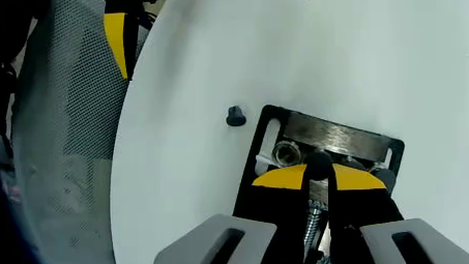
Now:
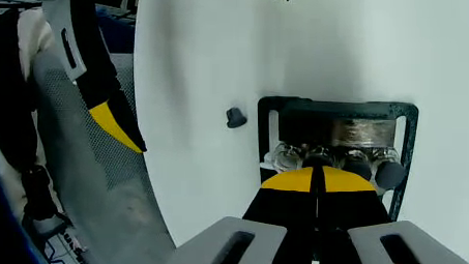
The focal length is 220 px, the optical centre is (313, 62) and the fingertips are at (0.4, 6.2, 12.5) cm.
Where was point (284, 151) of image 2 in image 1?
[284, 149]
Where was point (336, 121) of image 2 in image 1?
[337, 130]
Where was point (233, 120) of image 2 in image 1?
[234, 116]
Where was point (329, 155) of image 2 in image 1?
[330, 157]
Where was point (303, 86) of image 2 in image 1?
[305, 104]
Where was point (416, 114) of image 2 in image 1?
[402, 149]
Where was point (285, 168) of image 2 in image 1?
[281, 165]
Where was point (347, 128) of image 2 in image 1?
[345, 138]
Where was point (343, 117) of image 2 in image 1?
[344, 126]
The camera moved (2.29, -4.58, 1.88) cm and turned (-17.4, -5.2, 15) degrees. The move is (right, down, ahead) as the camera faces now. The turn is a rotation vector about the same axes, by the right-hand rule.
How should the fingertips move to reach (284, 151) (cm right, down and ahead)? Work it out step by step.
In image 1: (284, 149)
Lens distortion: small
Without the rotation = (284, 149) rotated by (17.4, 5.2, -15) degrees = (319, 80)
Disparity in y = 80 - 151 = -71 px
Pixels from centre = 80 - 62 = 18 px
Depth = (focal length * move down - pixels from centre * move ahead) / disparity = (220 * (-4.58) - 18 * 1.88) / (-71) = (-1007.6 - 33.84) / (-71) = -1041.44 / (-71) = 14.7 cm
Right of the camera: about -2.1 cm
Down from the camera: about 6.3 cm
Offset = (right, down, depth) - fingertips = (-2.1, 6.3, 14.7) - (0.4, 6.2, 12.5) = (-2.5, 0.1, 2.2) cm
If I closed now, would that point be between the fingertips? no
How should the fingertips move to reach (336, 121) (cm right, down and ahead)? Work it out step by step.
In image 1: (337, 130)
Lens distortion: small
Without the rotation = (337, 130) rotated by (17.4, 5.2, -15) degrees = (364, 52)
Disparity in y = 52 - 121 = -69 px
Pixels from centre = 52 - 62 = -10 px
Depth = (focal length * move down - pixels from centre * move ahead) / disparity = (220 * (-4.58) - (-10) * 1.88) / (-69) = (-1007.6 - (-18.8)) / (-69) = -988.8 / (-69) = 14.3 cm
Right of the camera: about 1.6 cm
Down from the camera: about 4.0 cm
Offset = (right, down, depth) - fingertips = (1.6, 4.0, 14.3) - (0.4, 6.2, 12.5) = (1.2, -2.2, 1.8) cm
If I closed now, would that point be between the fingertips? no
